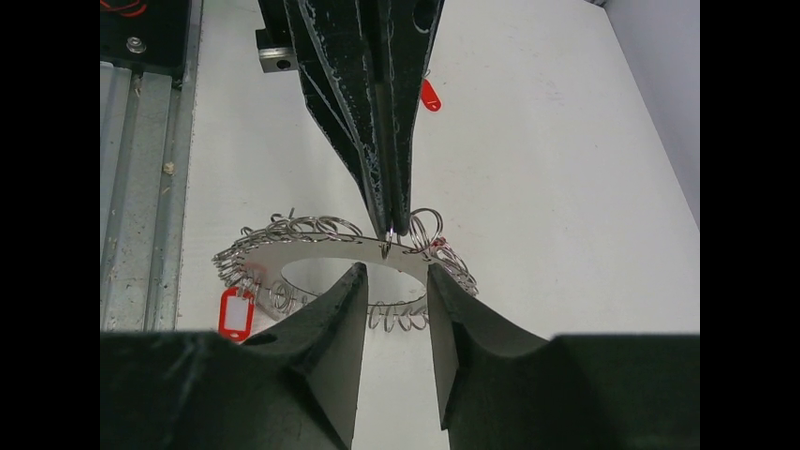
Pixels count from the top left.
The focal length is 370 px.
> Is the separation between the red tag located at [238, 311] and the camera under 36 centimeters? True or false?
true
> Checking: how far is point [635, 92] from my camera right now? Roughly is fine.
64 centimeters
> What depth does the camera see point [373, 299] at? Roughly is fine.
32 centimeters
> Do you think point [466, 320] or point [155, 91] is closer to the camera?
point [466, 320]
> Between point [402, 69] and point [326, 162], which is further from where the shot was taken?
point [326, 162]
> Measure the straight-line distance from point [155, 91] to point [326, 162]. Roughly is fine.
16 centimeters
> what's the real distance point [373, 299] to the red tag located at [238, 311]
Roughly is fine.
11 centimeters
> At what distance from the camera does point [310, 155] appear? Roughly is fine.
35 centimeters
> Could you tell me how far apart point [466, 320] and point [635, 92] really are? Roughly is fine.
73 centimeters
